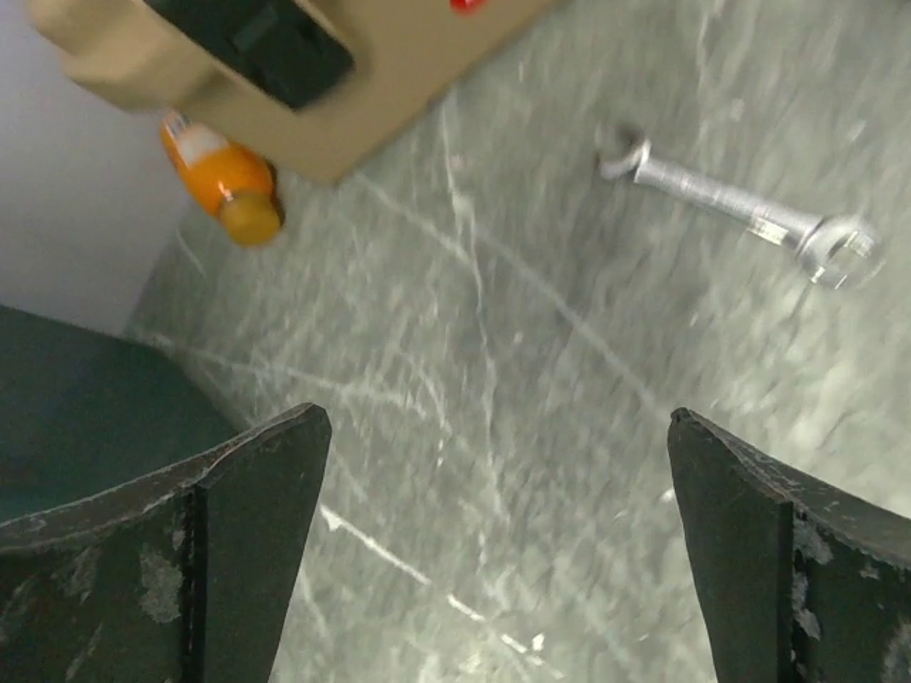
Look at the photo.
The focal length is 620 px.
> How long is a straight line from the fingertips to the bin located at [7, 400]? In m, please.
It measures 0.310 m.
